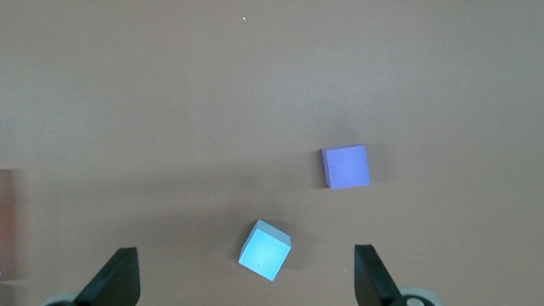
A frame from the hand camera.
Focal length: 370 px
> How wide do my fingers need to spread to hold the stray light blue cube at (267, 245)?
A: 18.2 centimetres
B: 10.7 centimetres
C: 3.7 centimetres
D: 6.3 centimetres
D
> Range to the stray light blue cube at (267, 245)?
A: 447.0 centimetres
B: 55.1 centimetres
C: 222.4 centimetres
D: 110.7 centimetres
B
